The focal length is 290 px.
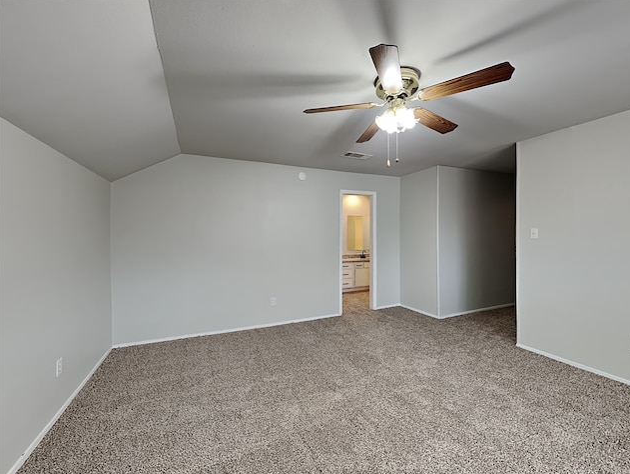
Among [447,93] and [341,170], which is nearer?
[447,93]

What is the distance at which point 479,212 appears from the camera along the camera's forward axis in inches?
192

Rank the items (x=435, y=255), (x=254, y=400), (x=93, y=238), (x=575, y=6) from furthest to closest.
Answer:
(x=435, y=255)
(x=93, y=238)
(x=254, y=400)
(x=575, y=6)

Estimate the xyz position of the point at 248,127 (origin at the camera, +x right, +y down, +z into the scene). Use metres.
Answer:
(-0.65, -1.07, 2.81)

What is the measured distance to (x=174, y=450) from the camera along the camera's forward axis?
1822mm

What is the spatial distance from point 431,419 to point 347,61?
2.50m

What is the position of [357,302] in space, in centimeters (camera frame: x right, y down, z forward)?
(85, 129, 569)

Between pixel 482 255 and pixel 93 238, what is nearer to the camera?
pixel 93 238

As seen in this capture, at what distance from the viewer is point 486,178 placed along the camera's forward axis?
4.94m

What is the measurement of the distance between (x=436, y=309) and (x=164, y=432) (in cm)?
394

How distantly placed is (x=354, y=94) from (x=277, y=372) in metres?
2.60

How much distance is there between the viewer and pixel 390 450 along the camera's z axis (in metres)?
1.80

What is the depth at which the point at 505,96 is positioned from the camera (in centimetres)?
218

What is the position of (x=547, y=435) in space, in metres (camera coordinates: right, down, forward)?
(1.55, 1.32, 1.90)

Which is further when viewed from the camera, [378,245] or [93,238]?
[378,245]

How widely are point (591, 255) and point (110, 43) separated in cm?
412

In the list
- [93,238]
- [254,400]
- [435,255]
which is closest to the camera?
[254,400]

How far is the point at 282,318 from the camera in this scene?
4386mm

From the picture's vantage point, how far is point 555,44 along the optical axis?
1.57m

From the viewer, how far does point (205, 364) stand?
304cm

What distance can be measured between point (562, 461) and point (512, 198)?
457 cm

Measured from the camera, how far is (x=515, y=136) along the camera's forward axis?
314 centimetres

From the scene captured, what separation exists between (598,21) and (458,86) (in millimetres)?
697
